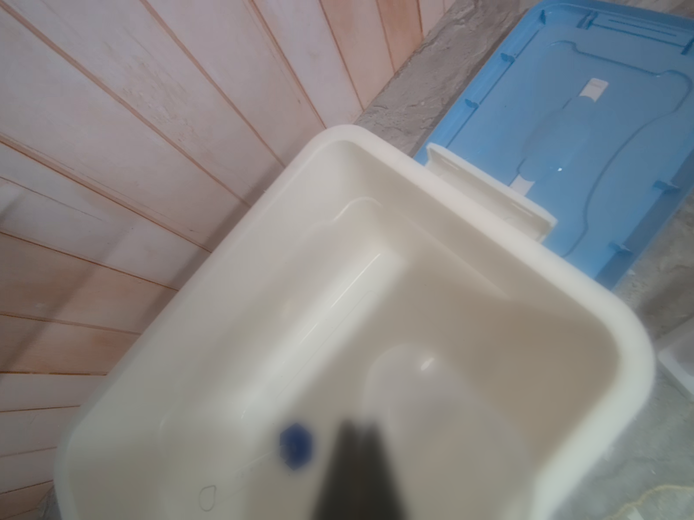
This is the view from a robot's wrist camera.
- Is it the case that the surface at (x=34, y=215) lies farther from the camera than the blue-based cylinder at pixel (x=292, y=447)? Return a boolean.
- False
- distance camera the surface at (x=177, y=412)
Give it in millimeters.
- 281 mm
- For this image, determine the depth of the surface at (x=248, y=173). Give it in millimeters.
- 374 mm
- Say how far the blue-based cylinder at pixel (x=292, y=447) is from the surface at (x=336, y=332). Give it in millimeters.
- 127 mm
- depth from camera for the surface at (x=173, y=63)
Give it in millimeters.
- 269 mm
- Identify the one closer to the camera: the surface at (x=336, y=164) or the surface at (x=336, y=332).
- The surface at (x=336, y=164)
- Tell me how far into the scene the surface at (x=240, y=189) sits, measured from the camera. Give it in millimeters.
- 379 mm
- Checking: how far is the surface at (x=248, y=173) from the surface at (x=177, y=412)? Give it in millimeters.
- 258 mm
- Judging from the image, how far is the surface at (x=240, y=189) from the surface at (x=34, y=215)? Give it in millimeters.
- 185 mm
